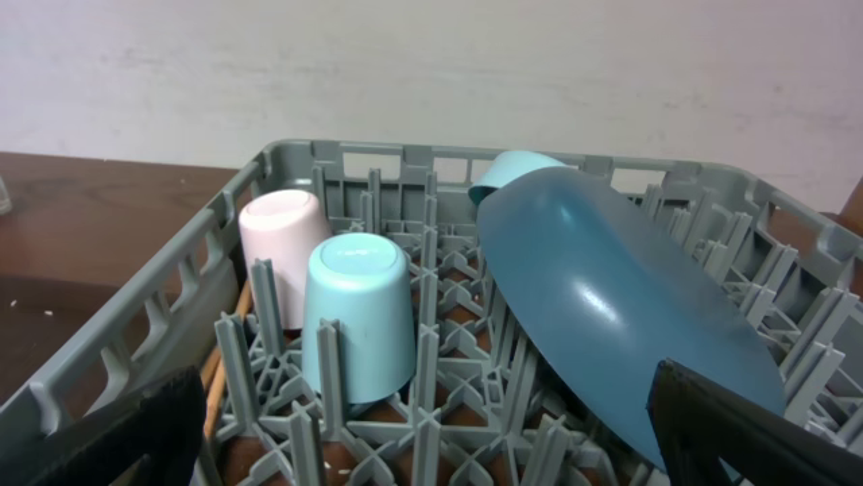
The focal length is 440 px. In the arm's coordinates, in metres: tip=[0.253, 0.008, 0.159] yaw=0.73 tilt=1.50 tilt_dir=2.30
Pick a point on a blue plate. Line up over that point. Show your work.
Blue plate: pixel (620, 311)
Going straight down, the gripper lands: below the image
Error right in the image ≈ 0.081 m
Error up in the image ≈ 0.080 m
Image right, in the arm's axes = (cos(yaw), sin(yaw)) = (cos(0.73), sin(0.73)) = (0.745, 0.667)
Image up, in the arm's axes = (-sin(yaw), cos(yaw)) = (-0.667, 0.745)
Move = error right * image right + error up * image up = 0.081 * (0.745, 0.667) + 0.080 * (-0.667, 0.745) = (0.007, 0.114) m
Target = tip + move = (0.253, 0.008) + (0.007, 0.114) = (0.260, 0.122) m
Length of the move = sqrt(0.007^2 + 0.114^2) = 0.114 m
Lined up before the move (within 0.02 m)? 0.114 >= 0.02, so no
